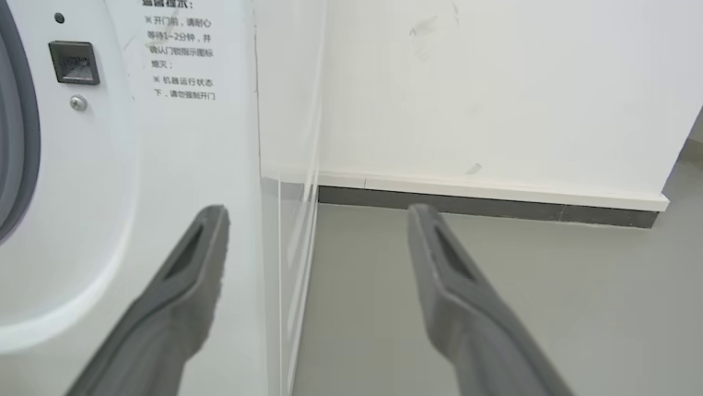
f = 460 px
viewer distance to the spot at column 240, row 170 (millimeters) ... 234
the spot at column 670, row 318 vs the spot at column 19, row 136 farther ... spot at column 670, row 318
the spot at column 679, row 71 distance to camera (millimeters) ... 800
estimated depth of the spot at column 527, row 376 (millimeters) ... 73
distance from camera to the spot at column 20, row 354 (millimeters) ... 334
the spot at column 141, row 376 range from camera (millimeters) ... 68
